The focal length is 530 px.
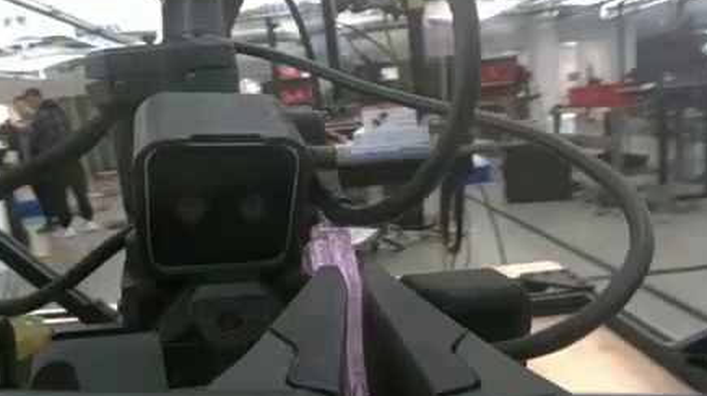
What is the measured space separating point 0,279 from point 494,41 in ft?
15.36

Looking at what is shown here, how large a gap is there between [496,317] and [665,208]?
15.315ft

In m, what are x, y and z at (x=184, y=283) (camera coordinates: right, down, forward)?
(-0.055, 0.028, 0.167)

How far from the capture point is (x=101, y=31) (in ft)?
13.64

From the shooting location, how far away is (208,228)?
0.527 ft

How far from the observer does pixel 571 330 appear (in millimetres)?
179

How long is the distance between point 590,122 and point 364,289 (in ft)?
16.26

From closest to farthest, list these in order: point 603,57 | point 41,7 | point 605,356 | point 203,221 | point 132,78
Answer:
point 203,221 → point 132,78 → point 605,356 → point 41,7 → point 603,57

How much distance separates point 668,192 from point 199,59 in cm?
497.1

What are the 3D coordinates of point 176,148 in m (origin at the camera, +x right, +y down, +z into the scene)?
(-0.052, -0.014, 0.149)

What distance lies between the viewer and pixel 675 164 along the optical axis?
451.4 cm

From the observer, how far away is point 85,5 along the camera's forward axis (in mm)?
4100

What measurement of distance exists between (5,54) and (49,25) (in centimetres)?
43.0

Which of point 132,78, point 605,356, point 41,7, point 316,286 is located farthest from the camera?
point 41,7

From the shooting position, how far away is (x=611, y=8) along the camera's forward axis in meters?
4.54

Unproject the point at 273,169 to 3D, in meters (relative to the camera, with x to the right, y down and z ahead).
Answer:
(-0.024, -0.009, 0.157)

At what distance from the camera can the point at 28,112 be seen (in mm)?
4159

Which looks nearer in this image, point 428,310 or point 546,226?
point 428,310

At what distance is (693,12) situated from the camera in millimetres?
4467

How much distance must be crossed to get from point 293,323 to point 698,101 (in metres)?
5.17

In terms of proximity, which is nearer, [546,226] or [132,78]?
[132,78]

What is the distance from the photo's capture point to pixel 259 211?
0.16 m

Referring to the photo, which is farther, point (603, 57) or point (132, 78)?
point (603, 57)
